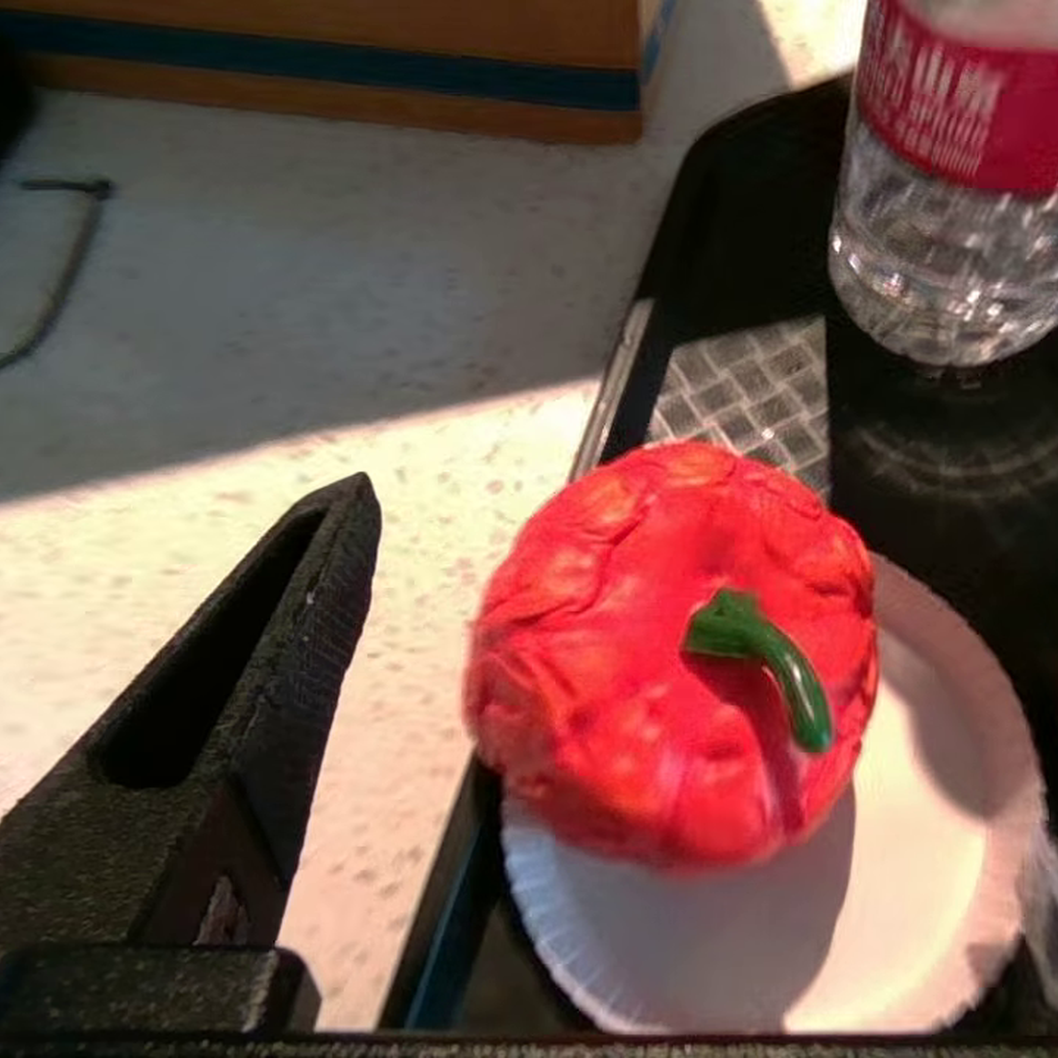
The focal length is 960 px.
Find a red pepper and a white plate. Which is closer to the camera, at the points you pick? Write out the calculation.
Red pepper: pixel (672, 666), depth ≈ 15.3 cm
White plate: pixel (848, 938), depth ≈ 18.8 cm
Comparison: 15.3 < 18.8
Closer to the camera: red pepper
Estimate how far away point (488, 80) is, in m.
0.302
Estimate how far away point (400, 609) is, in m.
0.239
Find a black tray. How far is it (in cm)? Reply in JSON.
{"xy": [952, 457], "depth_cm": 24.3}
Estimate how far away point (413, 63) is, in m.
0.303
